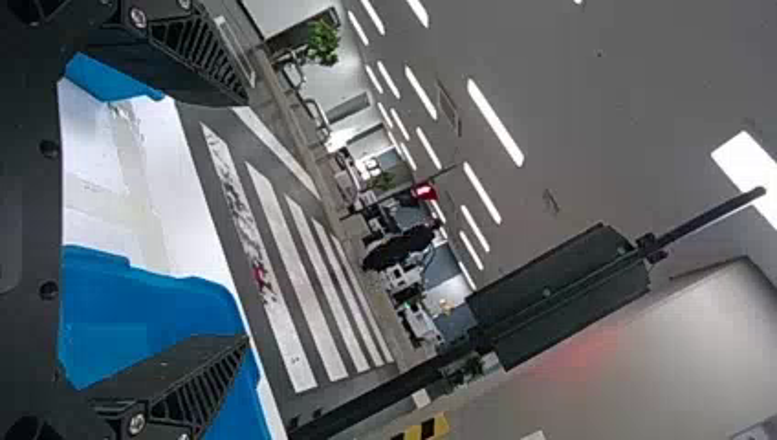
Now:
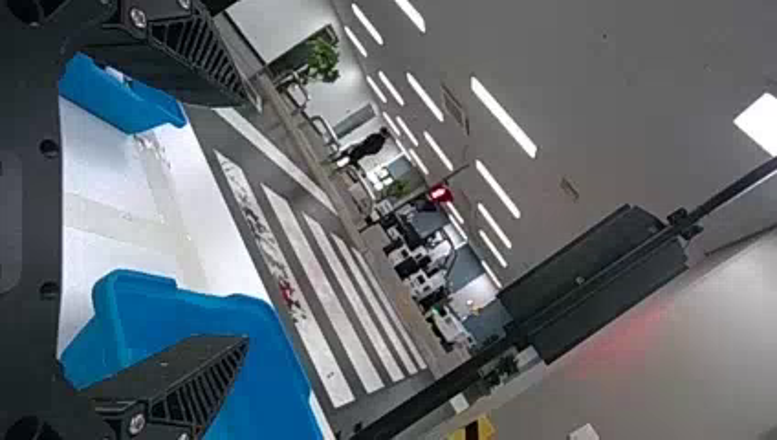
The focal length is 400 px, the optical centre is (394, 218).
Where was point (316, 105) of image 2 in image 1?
[310, 87]
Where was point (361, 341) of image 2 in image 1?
[330, 329]
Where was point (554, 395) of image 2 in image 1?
[511, 400]
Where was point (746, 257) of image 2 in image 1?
[705, 286]
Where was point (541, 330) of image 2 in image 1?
[504, 338]
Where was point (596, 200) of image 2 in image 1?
[575, 215]
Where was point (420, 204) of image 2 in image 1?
[404, 199]
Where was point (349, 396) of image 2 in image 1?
[311, 382]
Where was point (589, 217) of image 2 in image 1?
[566, 230]
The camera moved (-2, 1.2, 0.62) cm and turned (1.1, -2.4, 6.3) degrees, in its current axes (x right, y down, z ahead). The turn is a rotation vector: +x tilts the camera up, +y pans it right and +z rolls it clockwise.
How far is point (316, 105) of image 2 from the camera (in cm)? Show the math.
Match in image 1: (310, 87)
Lens distortion: small
Without the rotation = (310, 87) rotated by (-1.1, 2.4, -6.3) degrees = (315, 105)
Disparity in x = 315 − 316 = -1 px, too small to triangulate
Depth by eye ≈ 800.7 cm
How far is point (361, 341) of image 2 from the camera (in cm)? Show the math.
Match in image 1: (330, 329)
Lens distortion: small
Without the rotation = (330, 329) rotated by (-1.1, 2.4, -6.3) degrees = (360, 342)
Disparity in x = 360 − 361 = -1 px, too small to triangulate
Depth by eye ≈ 385.2 cm
